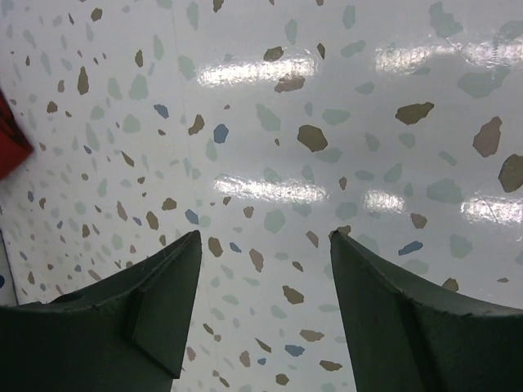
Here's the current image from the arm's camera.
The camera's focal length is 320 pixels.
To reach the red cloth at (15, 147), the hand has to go left.
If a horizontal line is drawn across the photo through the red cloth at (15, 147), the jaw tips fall below it.
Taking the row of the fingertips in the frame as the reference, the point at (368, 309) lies below it.
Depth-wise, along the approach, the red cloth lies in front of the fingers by 18.5 centimetres.
